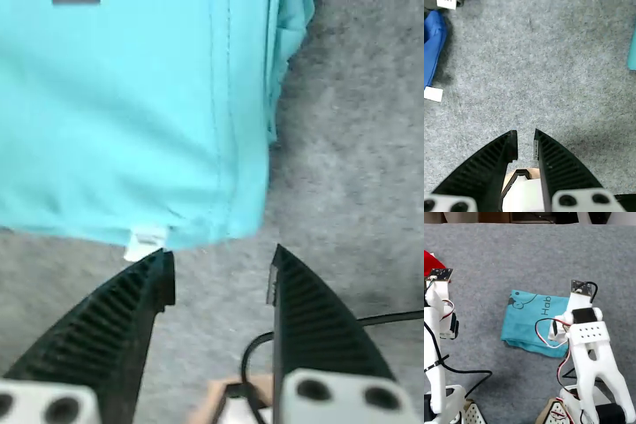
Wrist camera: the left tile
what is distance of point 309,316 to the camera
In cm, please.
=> 10.0 cm.
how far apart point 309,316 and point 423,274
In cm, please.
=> 10.9 cm.
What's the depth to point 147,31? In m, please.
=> 0.147 m.
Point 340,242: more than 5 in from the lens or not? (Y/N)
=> Y.
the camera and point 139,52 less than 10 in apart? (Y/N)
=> Y.
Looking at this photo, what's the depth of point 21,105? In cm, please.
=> 16.3 cm.
